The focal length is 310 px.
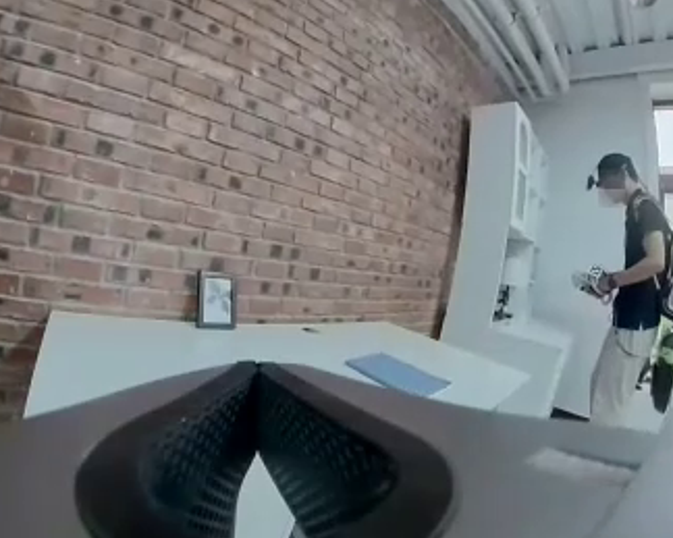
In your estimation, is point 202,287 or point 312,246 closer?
point 202,287

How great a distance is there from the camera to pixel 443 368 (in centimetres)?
89.5

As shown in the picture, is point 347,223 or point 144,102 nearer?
point 144,102

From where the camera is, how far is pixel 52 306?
0.53 meters

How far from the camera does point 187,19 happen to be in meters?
0.59

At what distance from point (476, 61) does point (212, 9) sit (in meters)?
1.86

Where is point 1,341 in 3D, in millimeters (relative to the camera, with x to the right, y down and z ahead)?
(-717, 204, 457)

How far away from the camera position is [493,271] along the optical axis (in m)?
1.57

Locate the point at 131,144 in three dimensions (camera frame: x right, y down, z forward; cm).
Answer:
(-46.3, -28.1, 58.2)

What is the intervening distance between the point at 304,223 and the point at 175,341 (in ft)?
1.78

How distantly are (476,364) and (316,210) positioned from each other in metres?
0.70

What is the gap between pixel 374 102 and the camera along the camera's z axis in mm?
1144

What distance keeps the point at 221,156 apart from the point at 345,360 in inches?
24.37

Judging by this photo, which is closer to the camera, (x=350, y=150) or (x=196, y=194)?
(x=196, y=194)

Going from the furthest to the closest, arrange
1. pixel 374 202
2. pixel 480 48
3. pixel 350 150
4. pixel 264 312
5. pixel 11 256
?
pixel 480 48, pixel 374 202, pixel 350 150, pixel 264 312, pixel 11 256

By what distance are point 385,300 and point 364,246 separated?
0.30 m

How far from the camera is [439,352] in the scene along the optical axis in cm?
106.3

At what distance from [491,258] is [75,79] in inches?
70.04

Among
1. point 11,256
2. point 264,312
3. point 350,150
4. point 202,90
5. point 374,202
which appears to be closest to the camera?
point 11,256

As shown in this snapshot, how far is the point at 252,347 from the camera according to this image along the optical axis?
741 mm

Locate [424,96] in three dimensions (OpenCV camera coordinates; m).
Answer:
(0.455, -0.801, 1.391)

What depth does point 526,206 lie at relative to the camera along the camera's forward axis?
171.4cm

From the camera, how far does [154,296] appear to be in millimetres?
703
